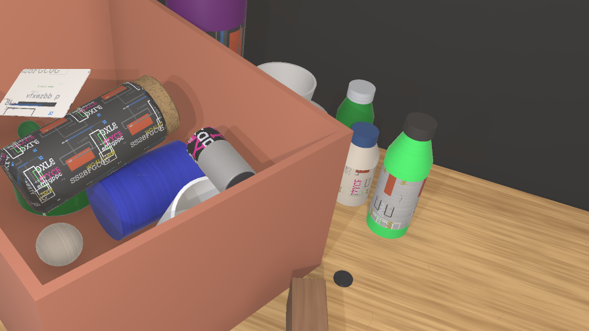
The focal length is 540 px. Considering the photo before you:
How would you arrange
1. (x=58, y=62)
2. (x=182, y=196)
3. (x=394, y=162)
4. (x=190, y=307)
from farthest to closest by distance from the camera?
1. (x=58, y=62)
2. (x=394, y=162)
3. (x=182, y=196)
4. (x=190, y=307)

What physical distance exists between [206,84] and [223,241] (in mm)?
222

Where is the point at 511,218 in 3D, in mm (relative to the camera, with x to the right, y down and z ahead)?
(257, 63, 636)

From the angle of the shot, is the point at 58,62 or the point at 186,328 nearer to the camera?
the point at 186,328

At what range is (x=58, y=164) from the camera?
16.94 inches

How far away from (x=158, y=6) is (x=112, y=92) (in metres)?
0.14

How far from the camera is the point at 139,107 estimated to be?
46.6cm

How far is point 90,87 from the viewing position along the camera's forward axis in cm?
68.5

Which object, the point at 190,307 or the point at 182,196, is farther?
the point at 182,196

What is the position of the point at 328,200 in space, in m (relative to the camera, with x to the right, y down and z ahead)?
(0.030, 0.031, 0.474)

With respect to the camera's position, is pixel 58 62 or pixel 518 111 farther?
pixel 518 111

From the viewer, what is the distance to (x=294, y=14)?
40.17 inches

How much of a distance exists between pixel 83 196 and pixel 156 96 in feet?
0.48

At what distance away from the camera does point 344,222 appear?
595 millimetres

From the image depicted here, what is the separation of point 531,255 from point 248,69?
37.0cm

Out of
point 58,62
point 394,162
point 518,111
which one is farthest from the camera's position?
point 518,111

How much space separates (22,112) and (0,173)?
145 mm

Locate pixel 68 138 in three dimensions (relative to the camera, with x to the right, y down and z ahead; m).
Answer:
(-0.184, -0.022, 0.437)

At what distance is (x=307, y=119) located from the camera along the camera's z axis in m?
0.46

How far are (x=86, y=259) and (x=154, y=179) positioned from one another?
0.332 feet

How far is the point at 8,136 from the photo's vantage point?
2.063 feet

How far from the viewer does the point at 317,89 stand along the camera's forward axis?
1.10 metres

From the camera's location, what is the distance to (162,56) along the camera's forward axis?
1.956ft
